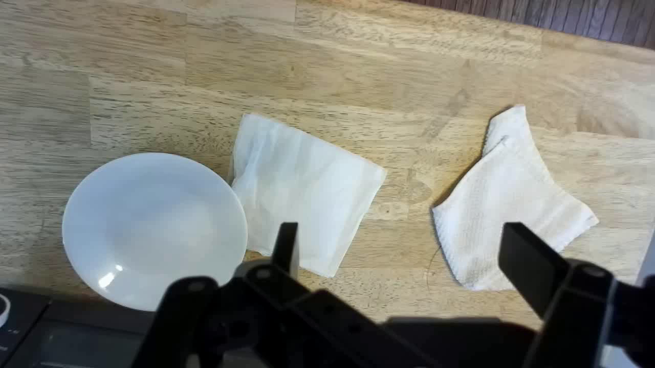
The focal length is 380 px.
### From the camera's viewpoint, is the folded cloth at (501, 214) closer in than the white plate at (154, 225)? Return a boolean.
False

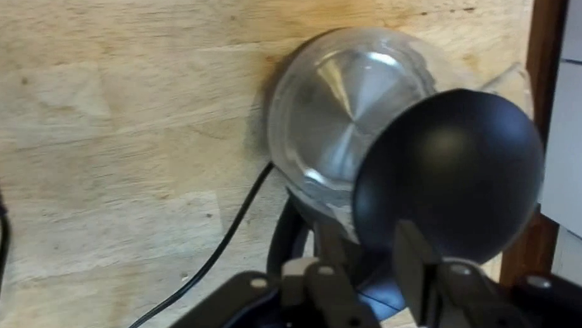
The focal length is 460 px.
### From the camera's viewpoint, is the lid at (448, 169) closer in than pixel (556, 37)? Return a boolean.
True

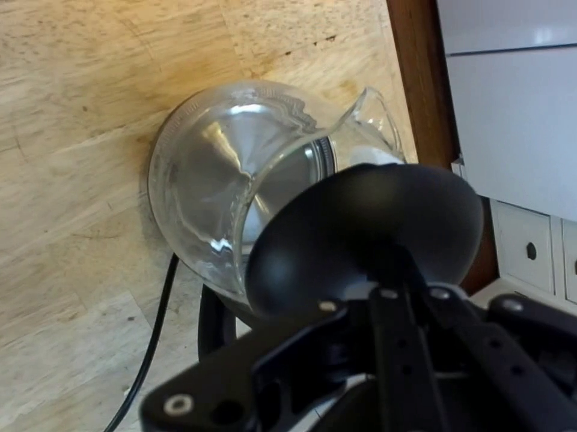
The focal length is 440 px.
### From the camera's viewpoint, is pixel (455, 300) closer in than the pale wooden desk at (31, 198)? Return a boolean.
True

